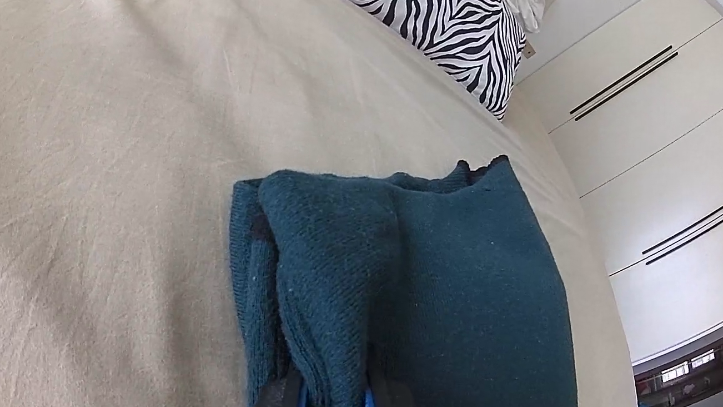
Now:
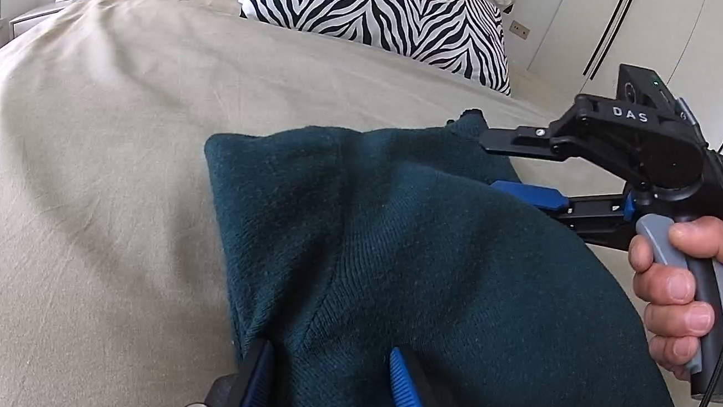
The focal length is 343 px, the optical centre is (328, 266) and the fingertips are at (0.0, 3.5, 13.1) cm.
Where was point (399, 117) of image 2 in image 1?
[409, 143]
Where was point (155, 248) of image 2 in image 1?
[143, 311]
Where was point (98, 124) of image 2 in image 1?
[73, 75]
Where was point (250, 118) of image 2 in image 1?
[261, 110]
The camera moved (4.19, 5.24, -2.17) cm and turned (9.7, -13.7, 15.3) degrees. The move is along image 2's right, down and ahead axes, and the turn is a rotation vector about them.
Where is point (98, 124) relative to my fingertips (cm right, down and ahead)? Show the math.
Same point in image 1: (73, 75)
Lens distortion: too large to triangulate
Estimated depth ≈ 16.7 cm
Right of the camera ≈ -14.6 cm
Down from the camera ≈ -9.0 cm
From the fingertips = (right, down, depth) - fingertips = (-14.6, -9.0, 16.7) - (0.0, 3.5, 13.1) = (-14.6, -12.5, 3.6) cm
Would the fingertips close on that exact spot? no
